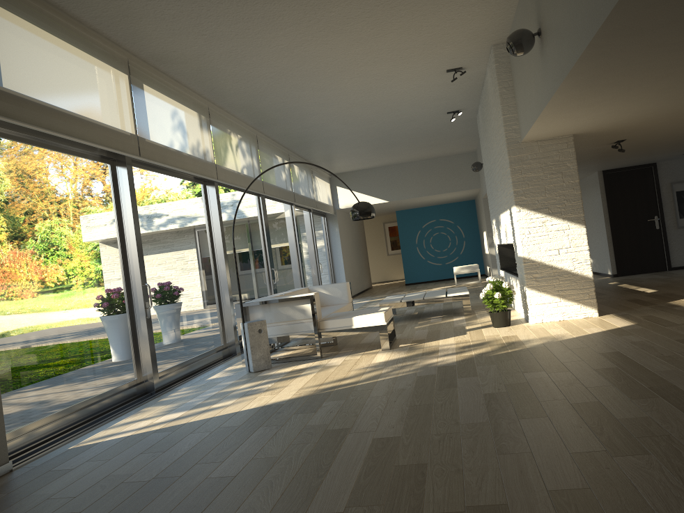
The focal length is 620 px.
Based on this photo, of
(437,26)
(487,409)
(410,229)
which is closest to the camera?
(487,409)

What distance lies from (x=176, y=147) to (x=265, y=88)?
57.1 inches

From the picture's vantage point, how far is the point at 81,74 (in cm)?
472

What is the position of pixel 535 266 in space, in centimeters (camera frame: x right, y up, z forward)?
(208, -11, 665)

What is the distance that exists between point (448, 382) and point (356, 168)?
34.2 ft

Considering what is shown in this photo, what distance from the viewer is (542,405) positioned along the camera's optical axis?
3421 millimetres

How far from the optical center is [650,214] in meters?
11.1

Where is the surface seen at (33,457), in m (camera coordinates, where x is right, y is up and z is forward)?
(-1.85, -1.21, 3.71)

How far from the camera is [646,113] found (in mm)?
5877

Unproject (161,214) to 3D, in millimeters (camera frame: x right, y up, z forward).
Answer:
(-1789, 421, 6096)

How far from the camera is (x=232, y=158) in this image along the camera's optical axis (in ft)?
26.2

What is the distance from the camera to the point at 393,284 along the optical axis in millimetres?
19959

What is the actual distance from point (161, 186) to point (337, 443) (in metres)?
3.85

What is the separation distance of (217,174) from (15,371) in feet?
12.6

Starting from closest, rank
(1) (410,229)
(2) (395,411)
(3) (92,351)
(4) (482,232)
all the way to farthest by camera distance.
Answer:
(2) (395,411) → (3) (92,351) → (4) (482,232) → (1) (410,229)

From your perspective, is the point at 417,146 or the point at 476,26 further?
the point at 417,146

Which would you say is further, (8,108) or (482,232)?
(482,232)

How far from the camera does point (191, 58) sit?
19.2 feet

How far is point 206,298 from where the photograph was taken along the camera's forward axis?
693 centimetres

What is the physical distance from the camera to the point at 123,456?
3.52 meters

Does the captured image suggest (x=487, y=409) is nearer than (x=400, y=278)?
Yes

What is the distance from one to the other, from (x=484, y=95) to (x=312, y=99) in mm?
2374

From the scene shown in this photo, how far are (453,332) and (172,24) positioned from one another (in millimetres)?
4192
